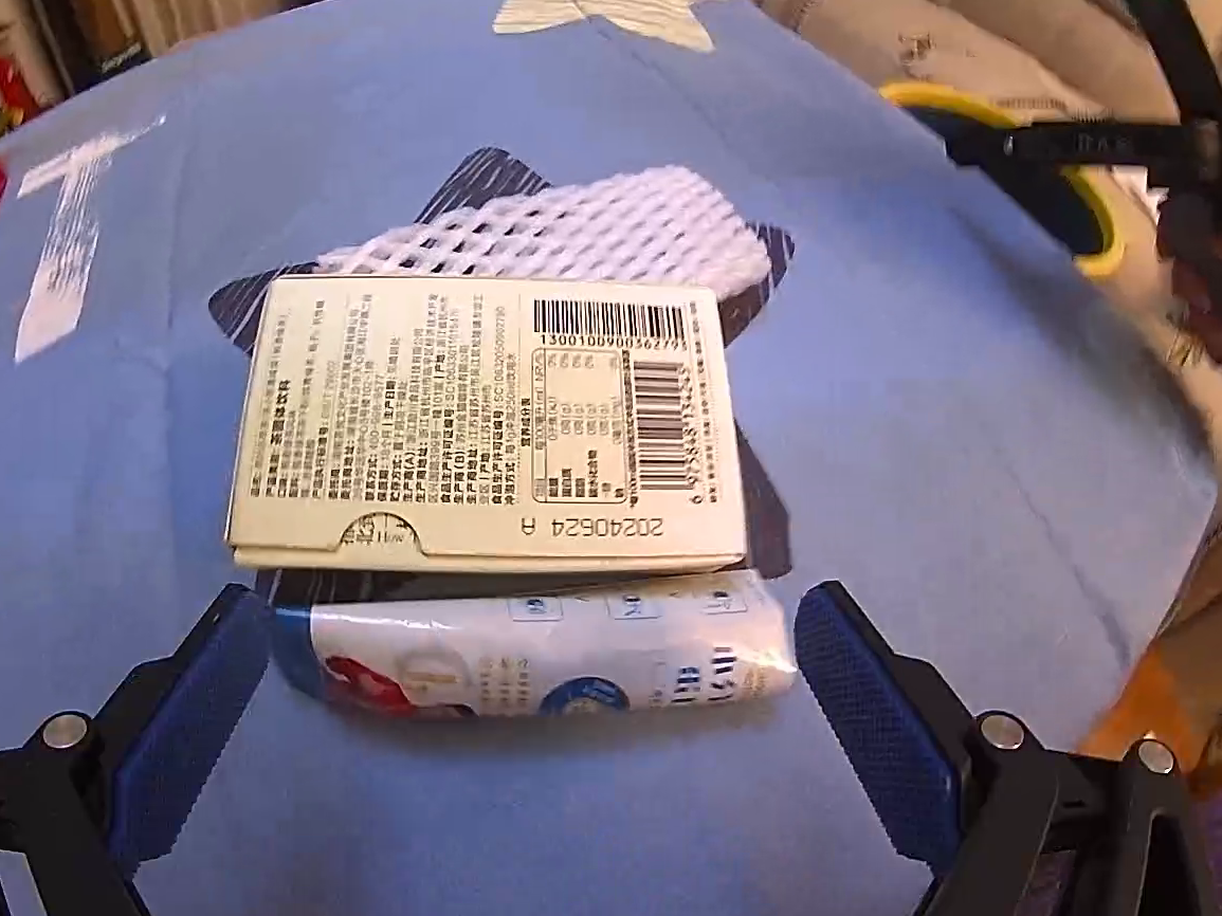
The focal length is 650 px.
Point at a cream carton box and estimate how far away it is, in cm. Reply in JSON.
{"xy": [484, 423], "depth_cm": 14.3}
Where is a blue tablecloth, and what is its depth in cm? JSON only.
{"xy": [901, 481], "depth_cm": 17.2}
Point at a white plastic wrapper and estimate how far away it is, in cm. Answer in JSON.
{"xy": [542, 666], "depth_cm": 12.8}
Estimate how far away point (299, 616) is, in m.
0.127
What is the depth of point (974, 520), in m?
0.162
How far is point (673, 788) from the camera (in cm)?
13.0
